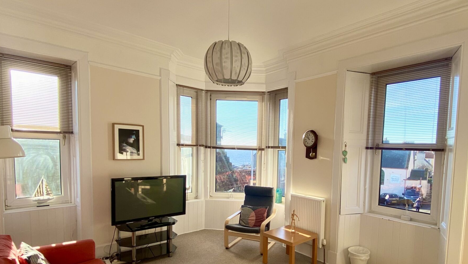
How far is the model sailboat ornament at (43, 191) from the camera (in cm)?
340.4
